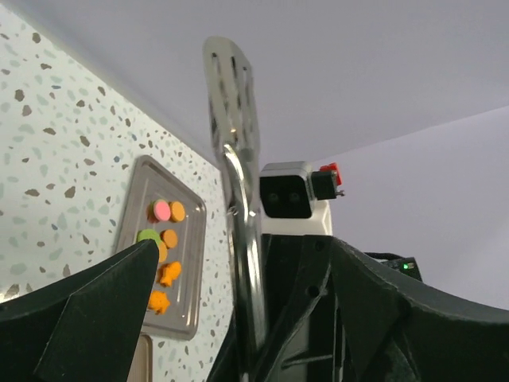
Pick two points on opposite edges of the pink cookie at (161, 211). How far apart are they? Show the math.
Actual size ≈ 4.5 cm
Endpoints: (161, 200), (161, 220)
Size in pixels = 220 - 200 = 20 px
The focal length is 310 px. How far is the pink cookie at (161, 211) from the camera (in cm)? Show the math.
Distance = focal length × actual size / size in pixels = 310 × 4.5 / 20 = 69.8 cm
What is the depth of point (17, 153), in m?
0.427
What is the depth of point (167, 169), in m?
0.740
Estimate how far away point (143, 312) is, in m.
0.129
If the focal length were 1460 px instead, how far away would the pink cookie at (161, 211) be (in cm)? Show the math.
Distance = focal length × actual size / size in pixels = 1460 × 4.5 / 20 = 328.5 cm
